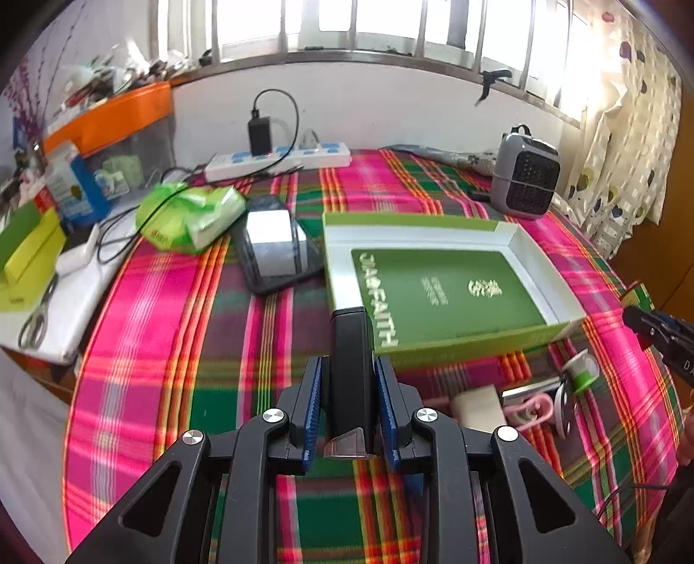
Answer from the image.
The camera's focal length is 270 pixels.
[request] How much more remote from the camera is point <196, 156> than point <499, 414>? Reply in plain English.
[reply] That's about 33.3 cm.
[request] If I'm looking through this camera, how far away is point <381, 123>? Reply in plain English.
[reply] It's about 47.8 cm away.
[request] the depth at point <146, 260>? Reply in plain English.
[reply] 25.5 cm from the camera.
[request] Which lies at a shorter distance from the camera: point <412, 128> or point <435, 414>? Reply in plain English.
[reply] I'd say point <435, 414>.
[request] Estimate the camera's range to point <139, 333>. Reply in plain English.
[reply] That's 19.2 cm.
